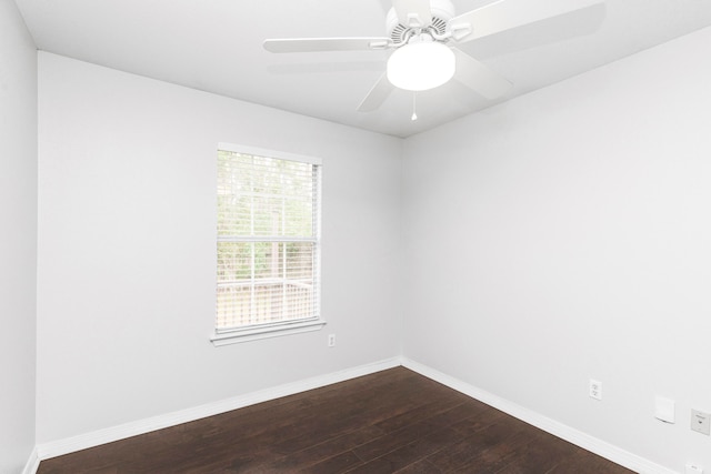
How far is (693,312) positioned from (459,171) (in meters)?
1.98

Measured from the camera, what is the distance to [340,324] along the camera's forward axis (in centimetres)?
363

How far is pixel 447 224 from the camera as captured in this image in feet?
11.8

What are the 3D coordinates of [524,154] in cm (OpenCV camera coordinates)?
(134, -65, 292)

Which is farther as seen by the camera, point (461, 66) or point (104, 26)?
point (104, 26)

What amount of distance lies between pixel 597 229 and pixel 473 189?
1090mm

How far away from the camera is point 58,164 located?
2.36 meters

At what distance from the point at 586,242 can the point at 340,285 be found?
2.10m

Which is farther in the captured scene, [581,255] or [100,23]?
[581,255]

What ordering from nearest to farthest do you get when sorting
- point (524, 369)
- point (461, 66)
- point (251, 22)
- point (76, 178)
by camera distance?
point (461, 66)
point (251, 22)
point (76, 178)
point (524, 369)

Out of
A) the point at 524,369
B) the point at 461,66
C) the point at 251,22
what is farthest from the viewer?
the point at 524,369

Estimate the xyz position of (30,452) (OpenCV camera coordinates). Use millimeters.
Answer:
(-1898, 1259, 2154)

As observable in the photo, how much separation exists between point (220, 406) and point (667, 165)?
349cm

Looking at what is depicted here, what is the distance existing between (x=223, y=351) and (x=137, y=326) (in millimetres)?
670

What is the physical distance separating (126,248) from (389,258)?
2.45 m

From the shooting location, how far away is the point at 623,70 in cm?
235

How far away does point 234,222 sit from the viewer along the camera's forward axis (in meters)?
3.09

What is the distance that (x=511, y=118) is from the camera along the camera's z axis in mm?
3021

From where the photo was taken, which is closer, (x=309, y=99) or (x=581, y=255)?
(x=581, y=255)

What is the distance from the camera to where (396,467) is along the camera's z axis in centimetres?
227

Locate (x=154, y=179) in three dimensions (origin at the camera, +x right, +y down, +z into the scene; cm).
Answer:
(-147, -42, 270)

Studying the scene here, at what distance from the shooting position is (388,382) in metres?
3.58

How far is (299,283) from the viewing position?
11.3 ft
